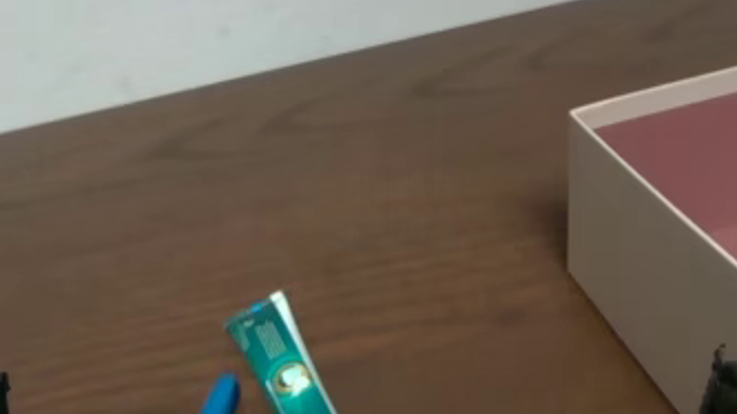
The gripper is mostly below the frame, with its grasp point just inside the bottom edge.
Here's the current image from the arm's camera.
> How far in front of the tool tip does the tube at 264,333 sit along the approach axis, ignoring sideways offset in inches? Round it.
about 7 in
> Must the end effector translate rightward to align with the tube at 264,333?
no
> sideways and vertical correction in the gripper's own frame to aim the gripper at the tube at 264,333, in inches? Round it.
1 in left; 6 in down
